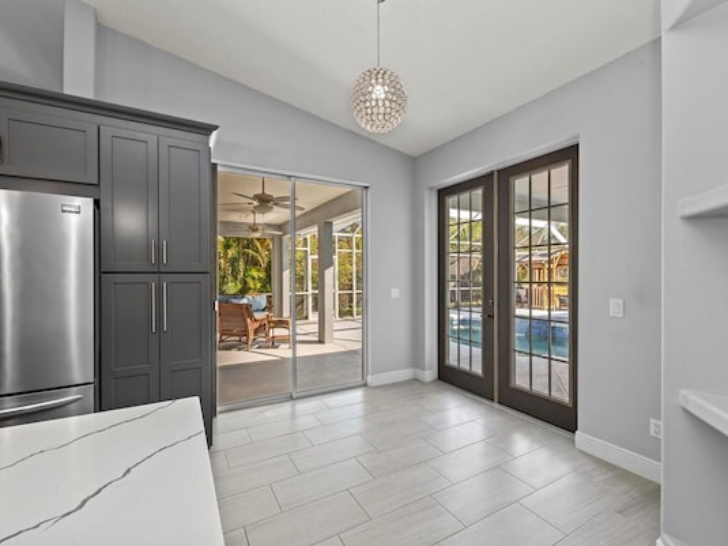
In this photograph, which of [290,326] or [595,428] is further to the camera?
[290,326]

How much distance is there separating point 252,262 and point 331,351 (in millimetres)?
1399

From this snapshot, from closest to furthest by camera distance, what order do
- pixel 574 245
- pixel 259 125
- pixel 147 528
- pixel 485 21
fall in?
1. pixel 147 528
2. pixel 485 21
3. pixel 574 245
4. pixel 259 125

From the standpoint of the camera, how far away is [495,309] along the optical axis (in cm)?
352

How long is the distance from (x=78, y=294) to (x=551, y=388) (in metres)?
3.43

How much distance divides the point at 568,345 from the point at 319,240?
8.74ft

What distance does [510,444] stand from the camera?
272 centimetres

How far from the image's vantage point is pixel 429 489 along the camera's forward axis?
2.20 metres

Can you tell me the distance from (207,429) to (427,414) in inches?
72.3

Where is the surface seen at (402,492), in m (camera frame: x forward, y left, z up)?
(2.18, -0.23, -1.29)

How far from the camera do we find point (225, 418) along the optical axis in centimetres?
336

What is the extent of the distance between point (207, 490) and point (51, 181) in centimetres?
238

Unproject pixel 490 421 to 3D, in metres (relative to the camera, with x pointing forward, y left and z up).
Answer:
(3.16, -1.10, -1.28)

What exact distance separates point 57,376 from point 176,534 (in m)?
2.09

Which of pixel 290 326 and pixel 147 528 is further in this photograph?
pixel 290 326

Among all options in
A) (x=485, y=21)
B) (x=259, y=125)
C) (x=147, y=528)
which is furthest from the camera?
(x=259, y=125)

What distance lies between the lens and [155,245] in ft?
8.24

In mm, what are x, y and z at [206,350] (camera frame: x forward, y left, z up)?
(2657, 1120, -550)

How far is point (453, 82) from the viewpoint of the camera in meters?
2.93

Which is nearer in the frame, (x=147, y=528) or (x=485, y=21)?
(x=147, y=528)

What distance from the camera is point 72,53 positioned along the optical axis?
8.60ft

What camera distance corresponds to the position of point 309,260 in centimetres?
407

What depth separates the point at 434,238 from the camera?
4.34m
